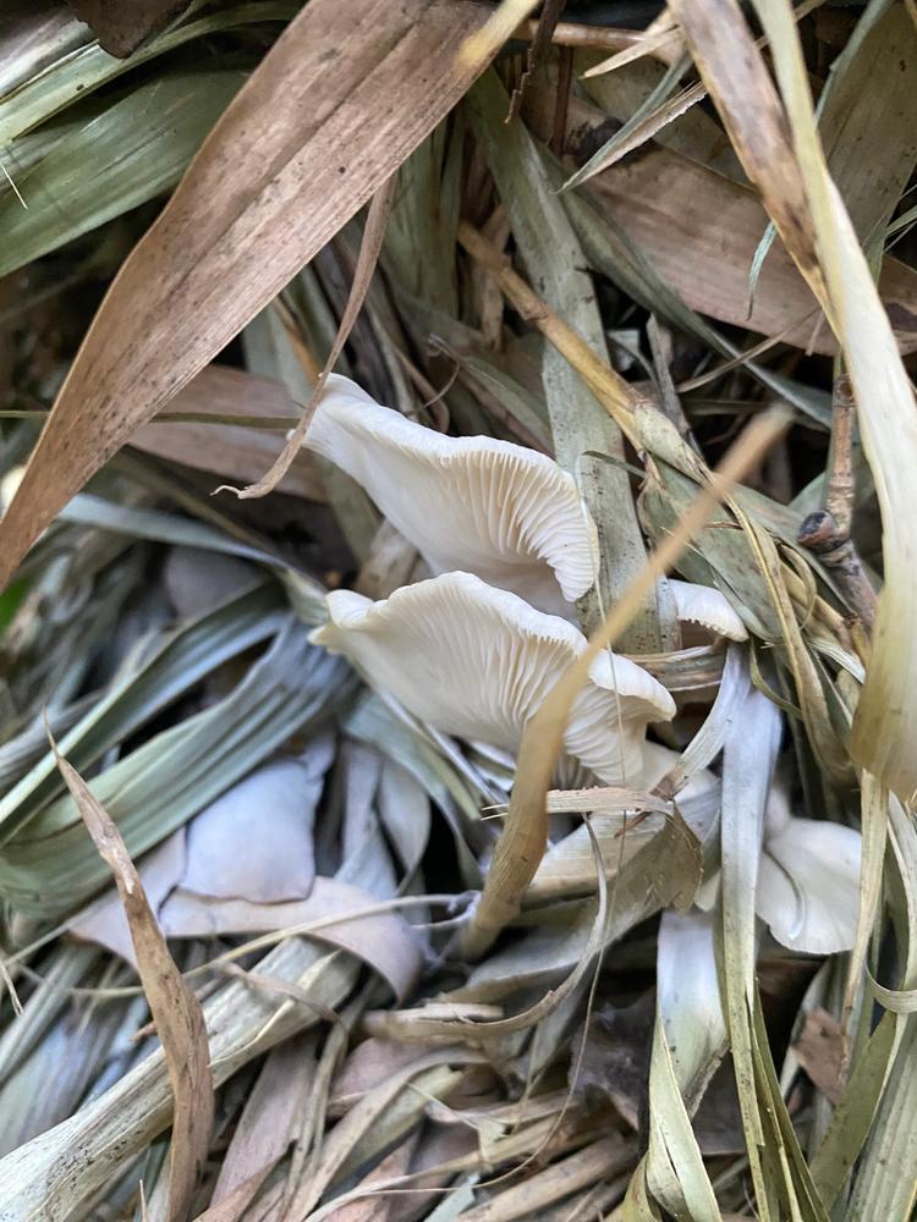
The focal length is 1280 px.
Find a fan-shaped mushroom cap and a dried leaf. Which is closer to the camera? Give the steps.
Fan-shaped mushroom cap: pixel (492, 669), depth ≈ 20.9 cm
Dried leaf: pixel (317, 912), depth ≈ 24.1 cm
Depths: 20.9 < 24.1
Closer: fan-shaped mushroom cap
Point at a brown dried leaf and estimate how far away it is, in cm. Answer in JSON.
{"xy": [340, 339], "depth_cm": 19.7}
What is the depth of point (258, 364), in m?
0.27
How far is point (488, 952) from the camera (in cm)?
23.9
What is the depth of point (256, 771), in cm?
26.5
